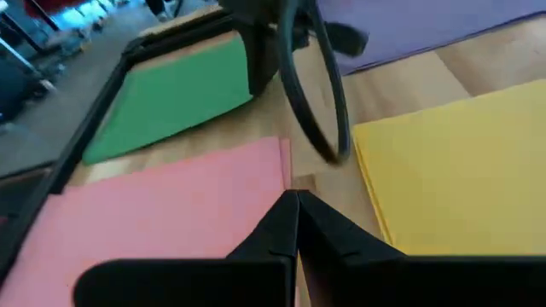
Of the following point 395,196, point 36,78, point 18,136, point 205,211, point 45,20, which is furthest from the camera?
point 45,20

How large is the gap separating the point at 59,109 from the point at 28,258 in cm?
288.5

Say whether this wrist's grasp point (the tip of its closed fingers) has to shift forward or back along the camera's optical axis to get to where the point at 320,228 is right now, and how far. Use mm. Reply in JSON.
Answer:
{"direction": "back", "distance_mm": 36}

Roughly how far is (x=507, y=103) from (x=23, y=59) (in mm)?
4379

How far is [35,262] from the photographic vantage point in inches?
11.54

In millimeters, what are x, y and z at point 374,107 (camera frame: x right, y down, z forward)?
(106, -52, 293)

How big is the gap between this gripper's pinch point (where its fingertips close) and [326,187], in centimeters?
14.3

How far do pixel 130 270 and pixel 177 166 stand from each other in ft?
1.002

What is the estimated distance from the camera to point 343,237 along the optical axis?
6.8 cm

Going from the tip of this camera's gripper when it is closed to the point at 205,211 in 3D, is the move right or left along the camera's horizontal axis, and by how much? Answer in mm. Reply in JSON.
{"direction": "left", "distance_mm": 78}

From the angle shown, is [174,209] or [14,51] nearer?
[174,209]

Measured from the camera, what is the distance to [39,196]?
13.89 inches

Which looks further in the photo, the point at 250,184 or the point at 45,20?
the point at 45,20

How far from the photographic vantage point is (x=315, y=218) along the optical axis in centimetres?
8.0

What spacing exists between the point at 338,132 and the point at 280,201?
0.181 metres

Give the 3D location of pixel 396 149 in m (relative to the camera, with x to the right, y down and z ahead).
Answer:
(0.110, -0.006, 0.251)

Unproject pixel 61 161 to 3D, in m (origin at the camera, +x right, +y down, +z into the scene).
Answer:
(-0.305, 0.008, 0.391)

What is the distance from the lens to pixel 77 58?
3356 millimetres

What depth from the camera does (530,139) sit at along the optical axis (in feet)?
0.719

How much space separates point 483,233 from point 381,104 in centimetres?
15.4

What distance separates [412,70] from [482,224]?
189 mm

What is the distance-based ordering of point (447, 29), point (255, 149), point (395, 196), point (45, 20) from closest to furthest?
point (395, 196) < point (255, 149) < point (447, 29) < point (45, 20)

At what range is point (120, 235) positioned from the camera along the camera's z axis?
28.3 cm

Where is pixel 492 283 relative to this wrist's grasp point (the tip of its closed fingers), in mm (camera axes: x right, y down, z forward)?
(19, -2, -73)

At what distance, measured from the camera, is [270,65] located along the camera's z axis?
11.22 inches

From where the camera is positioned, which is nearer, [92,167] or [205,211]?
[205,211]

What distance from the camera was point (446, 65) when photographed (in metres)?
0.300
